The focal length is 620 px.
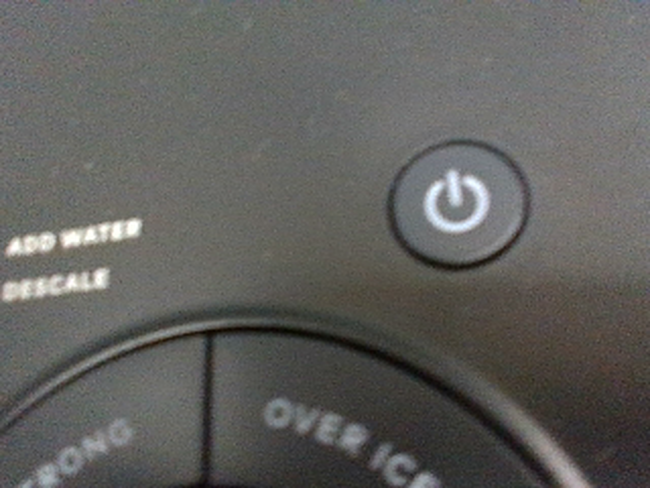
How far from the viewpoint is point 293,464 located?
2.04 inches

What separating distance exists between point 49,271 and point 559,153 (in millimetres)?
51

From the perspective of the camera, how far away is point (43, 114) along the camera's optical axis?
70 mm

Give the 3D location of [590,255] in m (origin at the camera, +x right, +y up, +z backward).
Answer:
(0.022, -0.001, -0.053)

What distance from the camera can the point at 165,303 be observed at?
6.0 cm

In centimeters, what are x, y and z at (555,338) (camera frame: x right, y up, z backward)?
(1.8, -0.8, -5.2)

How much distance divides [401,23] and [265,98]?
0.016 m

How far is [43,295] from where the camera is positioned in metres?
0.063

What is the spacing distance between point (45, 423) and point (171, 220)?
0.022 m

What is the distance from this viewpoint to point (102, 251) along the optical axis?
0.063 meters

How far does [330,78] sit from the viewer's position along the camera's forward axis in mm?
64

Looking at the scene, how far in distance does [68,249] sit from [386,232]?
0.033 meters

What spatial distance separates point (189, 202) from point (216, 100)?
0.012m

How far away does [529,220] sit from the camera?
55 millimetres

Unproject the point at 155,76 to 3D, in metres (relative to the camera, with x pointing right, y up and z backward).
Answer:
(-0.020, 0.018, -0.068)

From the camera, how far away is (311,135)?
6.2cm

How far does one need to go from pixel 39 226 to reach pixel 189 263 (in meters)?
0.018

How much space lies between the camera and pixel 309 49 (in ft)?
0.214
